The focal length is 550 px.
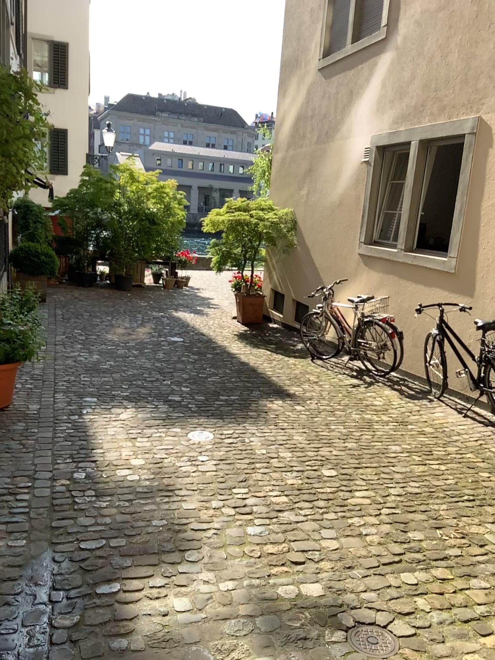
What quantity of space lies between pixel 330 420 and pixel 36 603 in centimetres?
290

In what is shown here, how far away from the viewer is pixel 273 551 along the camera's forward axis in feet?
8.46

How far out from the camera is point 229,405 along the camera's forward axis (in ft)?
16.1

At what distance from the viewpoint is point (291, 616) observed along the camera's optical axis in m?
2.14

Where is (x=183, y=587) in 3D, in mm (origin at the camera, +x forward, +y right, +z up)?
(2268, -270, -1072)

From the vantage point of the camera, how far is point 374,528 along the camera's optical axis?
9.37 feet

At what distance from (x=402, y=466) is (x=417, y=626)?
1627 mm

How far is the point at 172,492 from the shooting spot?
309 cm

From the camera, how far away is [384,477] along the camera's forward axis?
3.51 meters

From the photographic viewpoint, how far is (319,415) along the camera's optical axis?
4.71m

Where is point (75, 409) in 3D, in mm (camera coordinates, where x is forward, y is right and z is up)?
(4383, -1386, -653)

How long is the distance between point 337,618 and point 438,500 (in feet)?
4.43

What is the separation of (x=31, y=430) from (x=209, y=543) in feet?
6.20

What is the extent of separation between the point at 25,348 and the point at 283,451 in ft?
7.41

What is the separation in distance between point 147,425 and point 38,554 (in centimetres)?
177

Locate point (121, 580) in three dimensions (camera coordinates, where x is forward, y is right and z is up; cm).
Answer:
(229, -53, -105)

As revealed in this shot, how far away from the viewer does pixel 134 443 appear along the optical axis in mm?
3777

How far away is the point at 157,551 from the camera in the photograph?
98.5 inches
